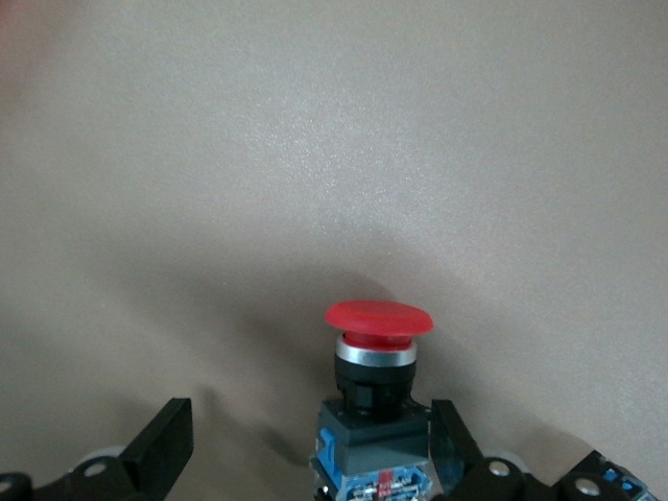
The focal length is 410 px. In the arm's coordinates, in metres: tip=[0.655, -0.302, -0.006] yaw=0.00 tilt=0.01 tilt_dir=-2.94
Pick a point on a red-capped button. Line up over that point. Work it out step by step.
Red-capped button: pixel (381, 326)
Spot straight below the gripper: (312, 404)
Offset right in the picture ≈ 0.026 m
Offset up in the picture ≈ 0.041 m
Picture right, in the arm's axes = (cos(yaw), sin(yaw)) = (cos(0.00), sin(0.00)) = (1.000, 0.000)
Picture up, in the arm's axes = (-sin(yaw), cos(yaw)) = (0.000, 1.000)
Move = offset right × picture right + offset up × picture up = 0.026 × (1.000, 0.000) + 0.041 × (0.000, 1.000) = (0.026, 0.041) m
New position = tip + move = (0.655, -0.302) + (0.026, 0.041) = (0.681, -0.261) m
Distance to move = √(0.026² + 0.041²) = 0.049 m
Lined up before the move (within 0.02 m)? 0.049 ≥ 0.02, so no
